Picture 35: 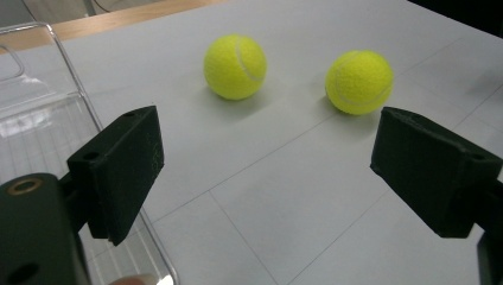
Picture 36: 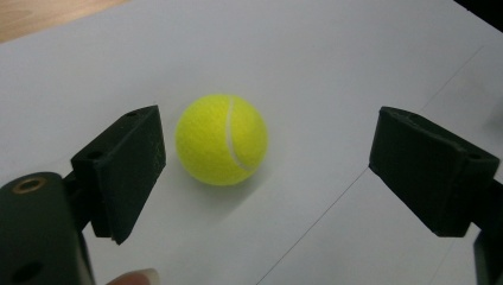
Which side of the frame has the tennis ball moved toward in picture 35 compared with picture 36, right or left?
Right.
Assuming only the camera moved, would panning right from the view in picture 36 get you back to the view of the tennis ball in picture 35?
No.
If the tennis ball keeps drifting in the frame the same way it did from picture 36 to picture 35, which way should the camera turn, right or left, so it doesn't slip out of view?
Right.
